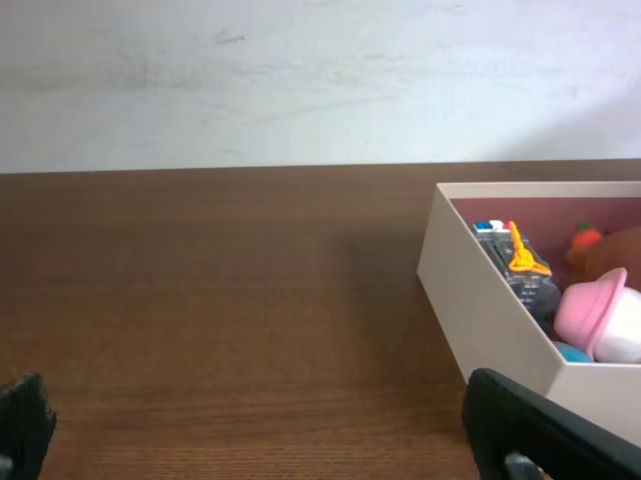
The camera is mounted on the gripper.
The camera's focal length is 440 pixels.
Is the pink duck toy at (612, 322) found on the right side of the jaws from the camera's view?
yes

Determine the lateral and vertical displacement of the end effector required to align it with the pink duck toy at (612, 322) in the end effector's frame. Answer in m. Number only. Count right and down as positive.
(0.202, 0.078)

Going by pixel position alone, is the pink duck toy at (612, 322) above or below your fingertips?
above

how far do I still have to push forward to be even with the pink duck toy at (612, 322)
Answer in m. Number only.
0.131

